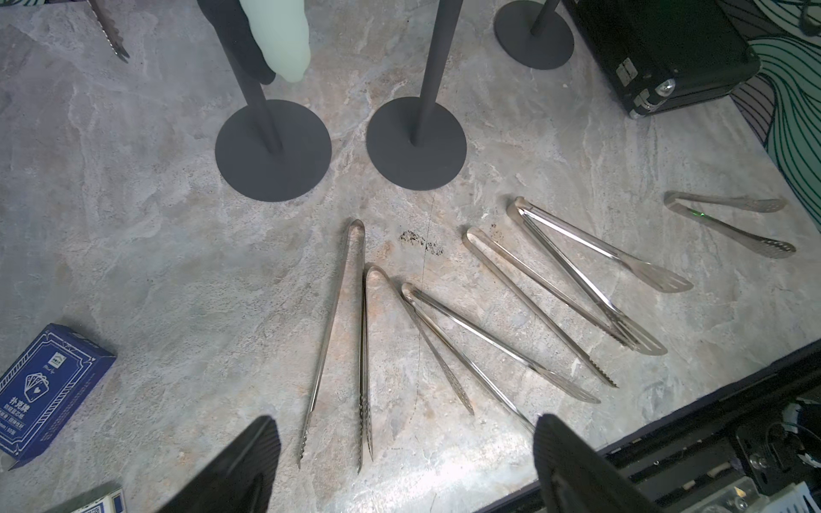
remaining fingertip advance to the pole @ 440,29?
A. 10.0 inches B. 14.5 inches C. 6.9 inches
A.
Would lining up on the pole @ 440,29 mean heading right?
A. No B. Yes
B.
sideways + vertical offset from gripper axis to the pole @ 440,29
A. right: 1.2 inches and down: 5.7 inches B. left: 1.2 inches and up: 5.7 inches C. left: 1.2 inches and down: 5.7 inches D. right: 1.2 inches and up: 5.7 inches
D.
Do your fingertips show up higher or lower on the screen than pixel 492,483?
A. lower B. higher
B.
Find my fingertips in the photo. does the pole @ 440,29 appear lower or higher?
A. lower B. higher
B.
